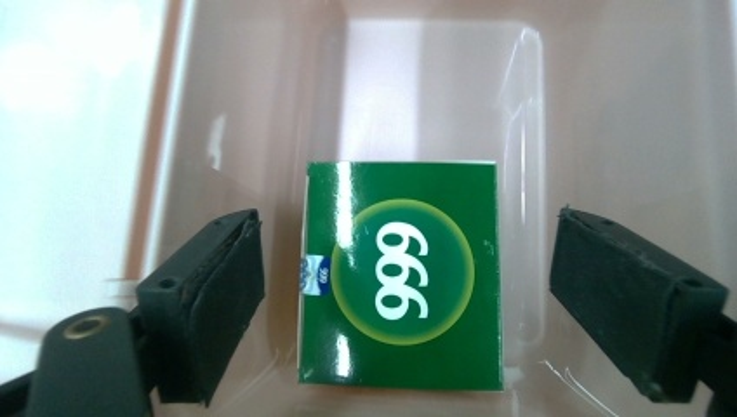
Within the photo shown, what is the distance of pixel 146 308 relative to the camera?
6.3 cm

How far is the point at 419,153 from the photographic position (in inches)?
9.91

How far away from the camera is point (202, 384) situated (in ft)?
0.227

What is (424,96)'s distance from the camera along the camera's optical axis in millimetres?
258

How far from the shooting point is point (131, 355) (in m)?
0.054

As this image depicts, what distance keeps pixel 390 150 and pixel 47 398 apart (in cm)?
22.2

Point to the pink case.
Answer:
[610,113]

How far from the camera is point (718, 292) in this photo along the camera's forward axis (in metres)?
0.063

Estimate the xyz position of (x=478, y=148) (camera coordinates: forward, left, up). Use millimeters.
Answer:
(251, -75, 40)

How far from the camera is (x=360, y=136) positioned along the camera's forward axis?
25.4cm

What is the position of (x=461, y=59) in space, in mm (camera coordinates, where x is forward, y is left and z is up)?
(262, -66, 103)

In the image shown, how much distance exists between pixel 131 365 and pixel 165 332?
1.3cm

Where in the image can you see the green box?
(400,271)

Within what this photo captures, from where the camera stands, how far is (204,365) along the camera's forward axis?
69 millimetres
